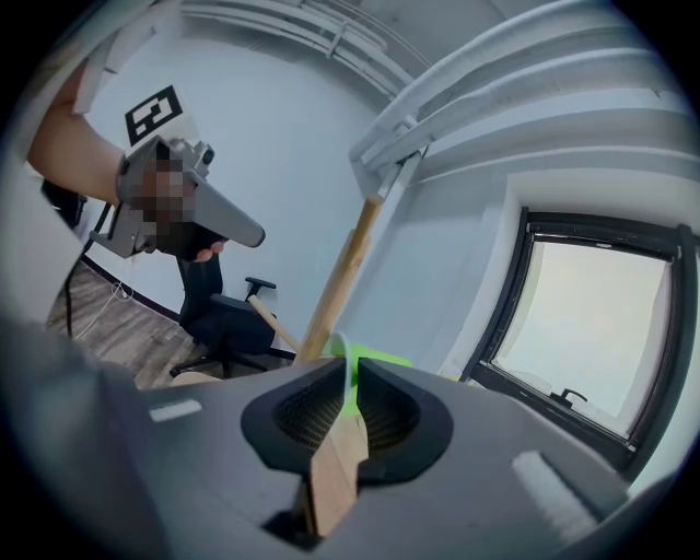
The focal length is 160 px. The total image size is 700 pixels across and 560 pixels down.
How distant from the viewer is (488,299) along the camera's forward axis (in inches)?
23.09

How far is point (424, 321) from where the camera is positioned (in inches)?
27.50

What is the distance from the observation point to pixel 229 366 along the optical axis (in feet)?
2.892

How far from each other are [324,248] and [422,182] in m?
0.987

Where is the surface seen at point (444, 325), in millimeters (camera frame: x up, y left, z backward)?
(-197, -366, -597)

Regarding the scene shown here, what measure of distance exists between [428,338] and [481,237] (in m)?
0.489

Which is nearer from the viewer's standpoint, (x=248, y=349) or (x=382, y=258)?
(x=248, y=349)

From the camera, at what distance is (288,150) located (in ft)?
3.757

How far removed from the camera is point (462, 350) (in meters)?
0.574

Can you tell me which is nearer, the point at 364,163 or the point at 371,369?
the point at 371,369

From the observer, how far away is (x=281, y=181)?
3.869 feet

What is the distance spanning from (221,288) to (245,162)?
1019 millimetres

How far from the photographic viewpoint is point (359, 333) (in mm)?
1064

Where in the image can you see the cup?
(384, 357)

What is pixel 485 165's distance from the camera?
2.234 ft

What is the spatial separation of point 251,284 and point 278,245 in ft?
1.273

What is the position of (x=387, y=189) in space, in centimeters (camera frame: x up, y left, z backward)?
(62.4, -25.1, -110.1)
